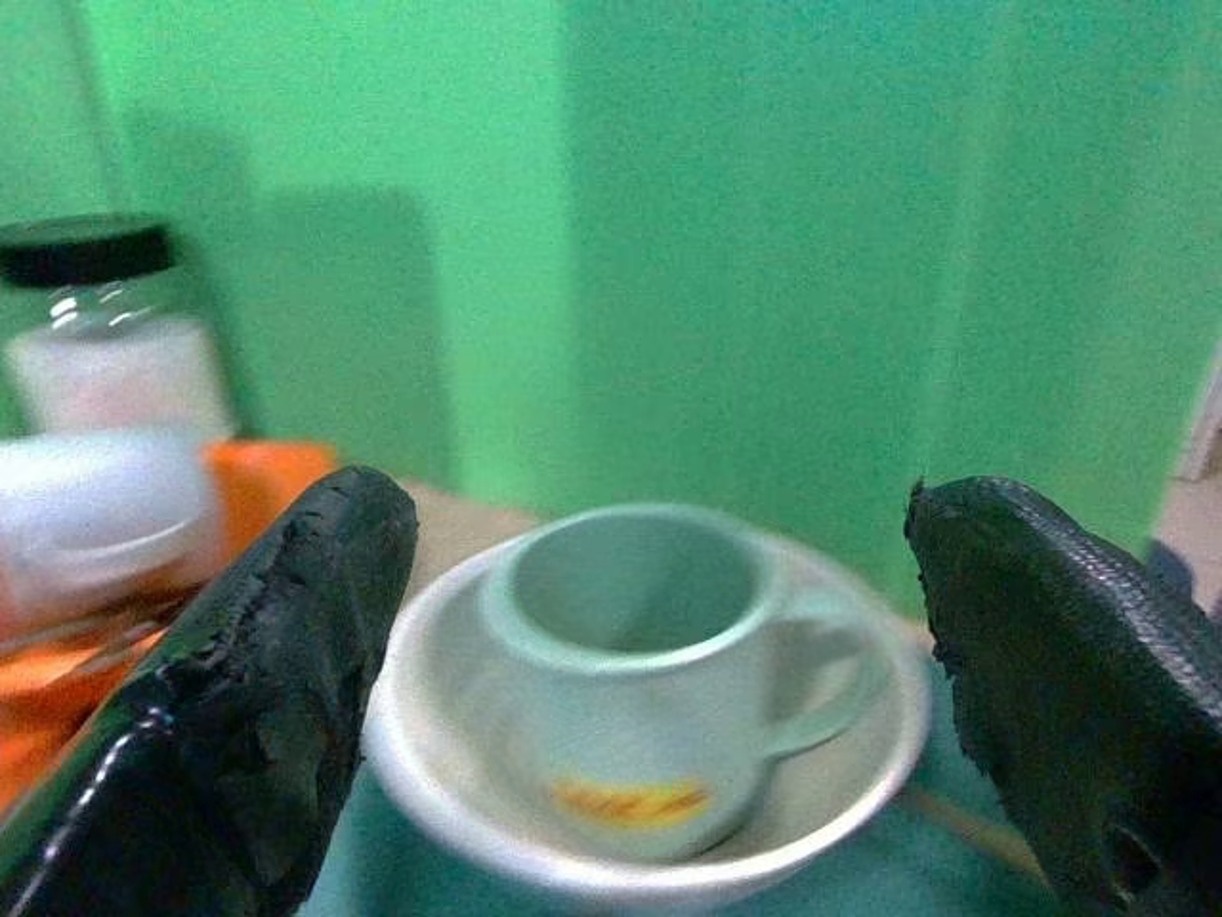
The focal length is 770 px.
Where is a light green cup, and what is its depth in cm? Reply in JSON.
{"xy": [646, 715], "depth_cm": 18.0}
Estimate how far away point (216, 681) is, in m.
0.061
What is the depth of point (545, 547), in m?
0.229
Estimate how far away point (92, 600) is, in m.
0.258
